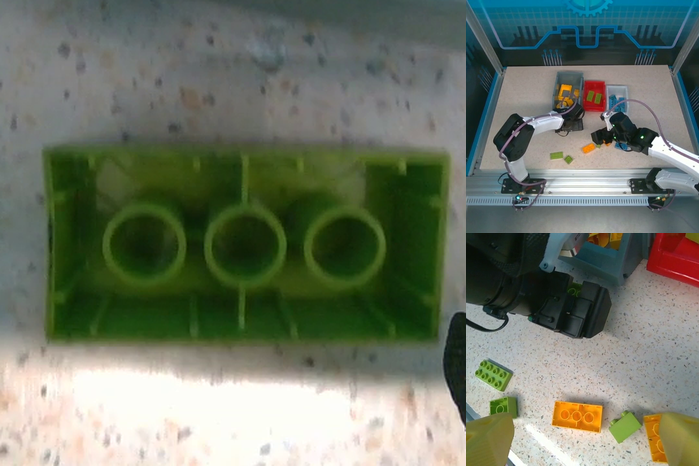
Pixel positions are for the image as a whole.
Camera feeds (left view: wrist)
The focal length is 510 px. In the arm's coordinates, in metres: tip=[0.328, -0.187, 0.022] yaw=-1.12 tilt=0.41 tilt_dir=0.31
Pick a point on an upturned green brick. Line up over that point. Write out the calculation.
Upturned green brick: pixel (246, 244)
Where the gripper would land: (203, 321)
Error right in the picture: about 0.007 m
Error up in the picture: about 0.018 m
Picture right, in the arm's axes = (cos(yaw), sin(yaw)) = (cos(-1.12), sin(-1.12)) = (0.436, -0.900)
Picture up, in the arm's axes = (-sin(yaw), cos(yaw)) = (0.900, 0.436)
Move = error right * picture right + error up * picture up = 0.007 * (0.436, -0.900) + 0.018 * (0.900, 0.436) = (0.019, 0.002) m
Goal = tip + move = (0.328, -0.187) + (0.019, 0.002) = (0.347, -0.185) m
Distance to move = sqrt(0.019^2 + 0.002^2) = 0.019 m
Lined up to begin with (within 0.02 m)? 0.019 < 0.02, so yes
